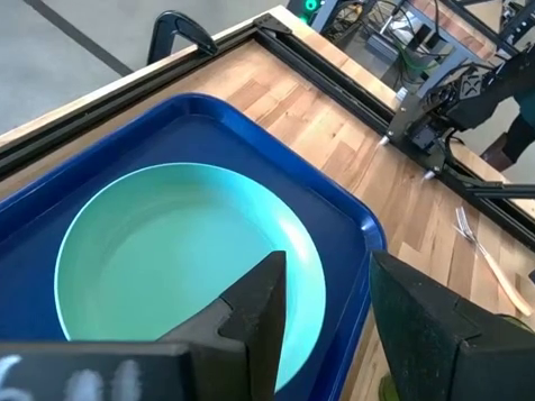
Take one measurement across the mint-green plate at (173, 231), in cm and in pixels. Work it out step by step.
Physical size ≈ 25.2 cm
Edge pixels: (66, 234), (325, 297)
Size in pixels = √((325 − 66)² + (297 − 234)²) = 267 px
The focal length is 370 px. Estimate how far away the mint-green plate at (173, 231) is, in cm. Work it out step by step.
Distance from the camera = focal length × physical size ÷ size in pixels = 370 × 25.2 ÷ 267 = 34.9 cm
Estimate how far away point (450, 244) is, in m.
0.608
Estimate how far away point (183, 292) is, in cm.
35.6
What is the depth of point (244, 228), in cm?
42.9
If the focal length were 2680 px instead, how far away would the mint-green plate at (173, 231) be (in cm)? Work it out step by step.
Distance from the camera = focal length × physical size ÷ size in pixels = 2680 × 25.2 ÷ 267 = 252.9 cm
